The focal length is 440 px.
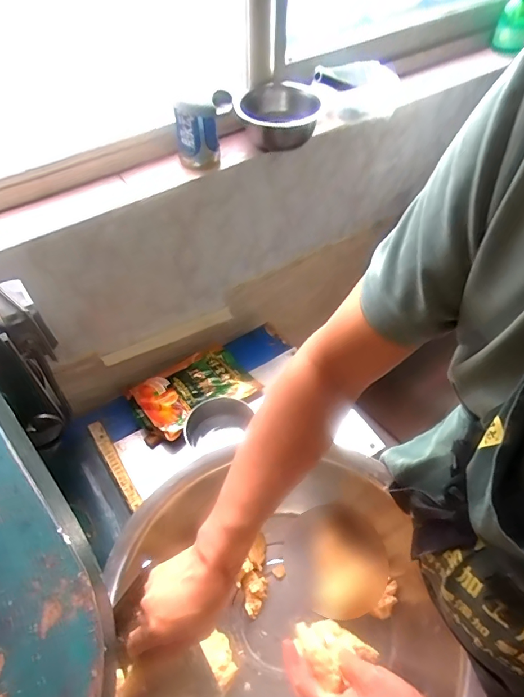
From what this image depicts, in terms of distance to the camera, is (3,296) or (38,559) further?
(3,296)

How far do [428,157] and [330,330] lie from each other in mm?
1060

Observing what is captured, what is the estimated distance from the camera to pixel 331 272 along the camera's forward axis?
1306 mm

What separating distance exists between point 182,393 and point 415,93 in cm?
92.8

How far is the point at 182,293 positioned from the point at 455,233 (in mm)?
864

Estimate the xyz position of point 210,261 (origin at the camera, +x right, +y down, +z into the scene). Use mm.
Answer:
(-126, -193, 1095)

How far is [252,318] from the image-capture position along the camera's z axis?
125.9 cm

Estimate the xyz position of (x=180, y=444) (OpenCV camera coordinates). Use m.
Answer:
(-0.193, 0.236, 1.016)

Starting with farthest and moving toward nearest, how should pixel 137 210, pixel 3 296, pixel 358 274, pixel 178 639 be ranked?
pixel 358 274
pixel 137 210
pixel 3 296
pixel 178 639

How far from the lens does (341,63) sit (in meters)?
1.107

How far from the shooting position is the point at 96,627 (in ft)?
0.776

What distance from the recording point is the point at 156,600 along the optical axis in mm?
401

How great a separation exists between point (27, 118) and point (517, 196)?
0.716 meters

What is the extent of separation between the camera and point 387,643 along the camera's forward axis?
58.9cm

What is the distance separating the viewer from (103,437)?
3.310 ft

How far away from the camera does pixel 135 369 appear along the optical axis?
112.3 cm

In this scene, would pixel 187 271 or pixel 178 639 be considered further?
pixel 187 271

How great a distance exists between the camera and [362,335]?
0.395 meters

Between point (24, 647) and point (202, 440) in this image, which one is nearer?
point (24, 647)

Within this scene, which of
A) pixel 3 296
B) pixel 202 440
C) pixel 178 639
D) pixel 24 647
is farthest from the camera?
pixel 202 440

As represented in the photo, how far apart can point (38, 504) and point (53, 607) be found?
0.070 m

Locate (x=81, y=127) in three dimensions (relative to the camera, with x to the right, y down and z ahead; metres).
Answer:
(-0.310, -0.365, 0.821)

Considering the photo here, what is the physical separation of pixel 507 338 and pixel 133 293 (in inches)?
34.24
